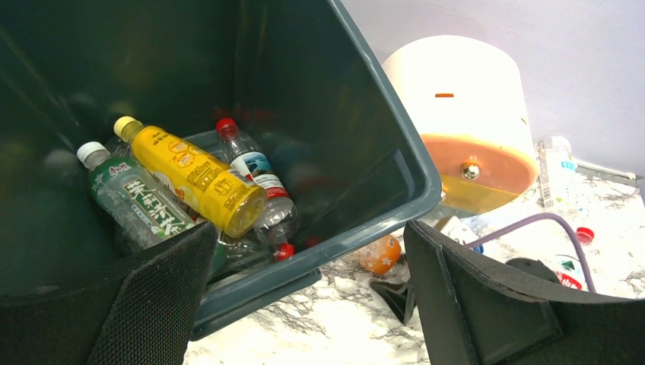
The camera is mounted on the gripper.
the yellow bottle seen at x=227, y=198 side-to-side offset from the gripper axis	left: 3.8 inches
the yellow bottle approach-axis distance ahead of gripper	5.2 inches
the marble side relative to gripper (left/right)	right
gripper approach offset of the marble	3.0 inches
